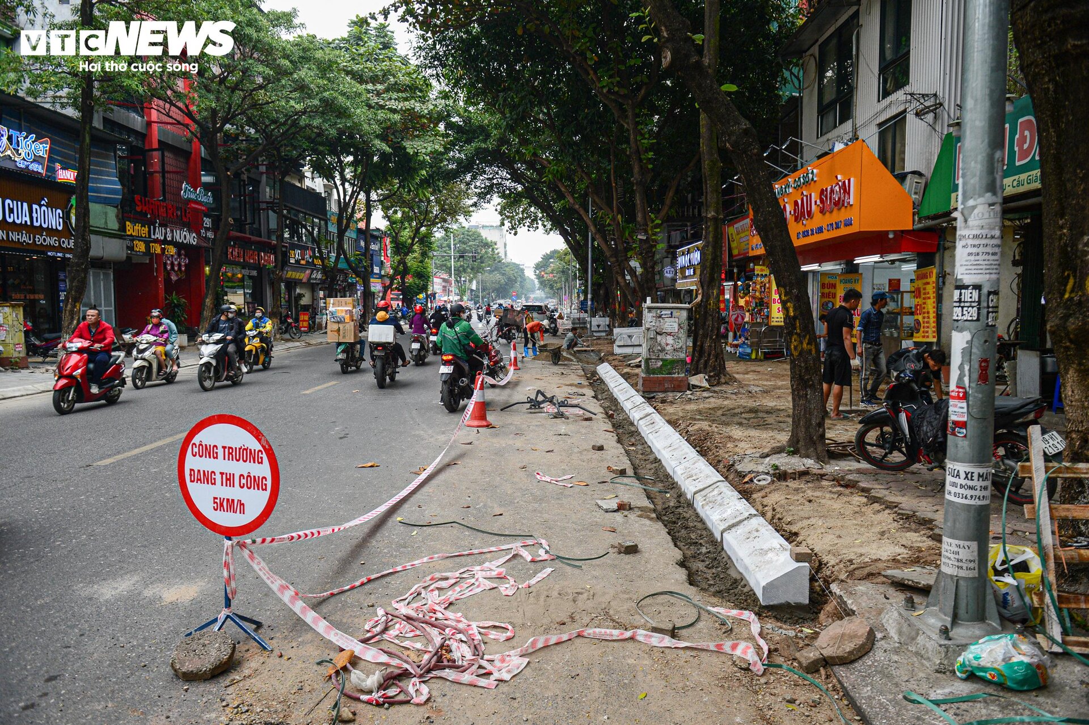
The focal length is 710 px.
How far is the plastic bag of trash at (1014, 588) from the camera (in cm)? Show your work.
Opposite edges: (1014, 545), (1014, 622)
Real size: about 39.4 cm
Size in pixels = 622 - 545 = 77 px
Distance from the camera = focal length * real size / size in pixels = 710 * 39.4 / 77 = 363.3 cm
